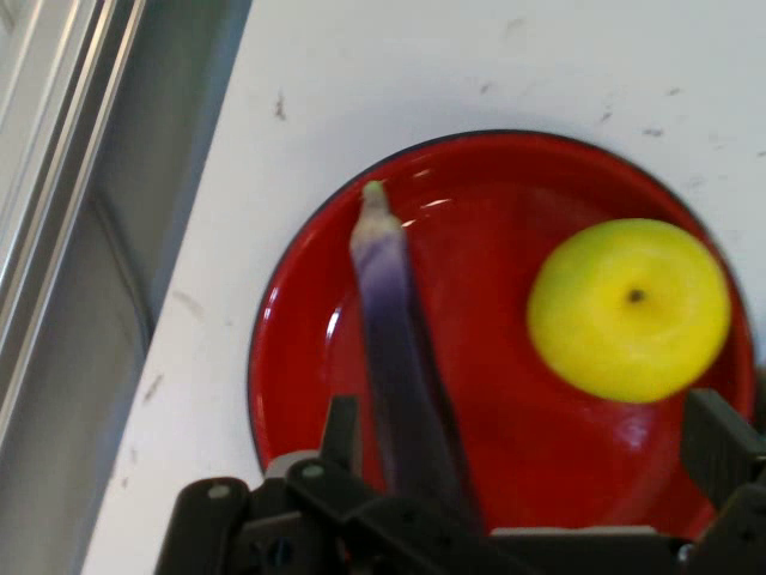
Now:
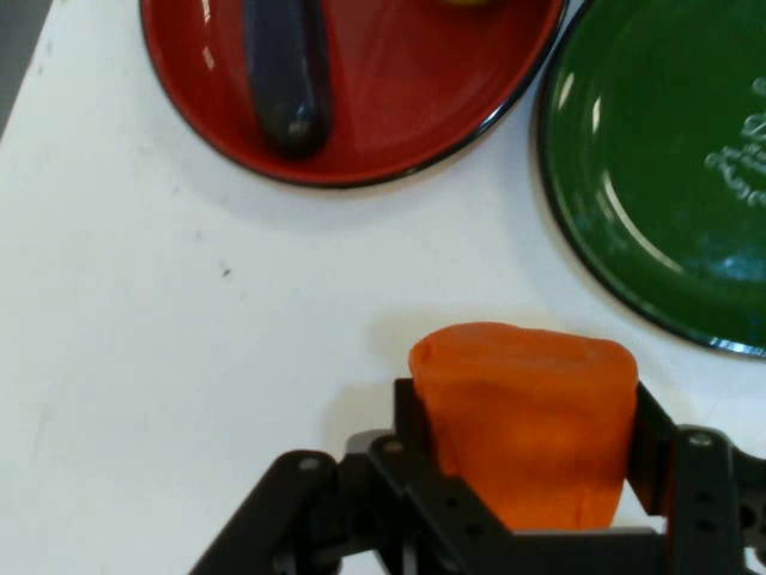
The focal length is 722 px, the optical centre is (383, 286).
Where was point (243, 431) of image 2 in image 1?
out of view
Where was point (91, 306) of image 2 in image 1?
out of view
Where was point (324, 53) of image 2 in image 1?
[467, 444]
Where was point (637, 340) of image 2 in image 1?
out of view
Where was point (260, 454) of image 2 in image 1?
out of view
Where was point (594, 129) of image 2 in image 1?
out of view
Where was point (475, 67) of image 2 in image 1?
[648, 449]
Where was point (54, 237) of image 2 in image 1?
out of view
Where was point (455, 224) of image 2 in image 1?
out of view
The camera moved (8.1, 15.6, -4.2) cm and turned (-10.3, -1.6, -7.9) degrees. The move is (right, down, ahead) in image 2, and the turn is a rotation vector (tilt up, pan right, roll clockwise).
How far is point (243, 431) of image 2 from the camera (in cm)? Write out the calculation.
In image 1: out of view, so can't triangulate
Depth ≈ 43.1 cm
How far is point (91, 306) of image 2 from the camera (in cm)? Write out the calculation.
In image 1: out of view, so can't triangulate
Depth ≈ 46.3 cm
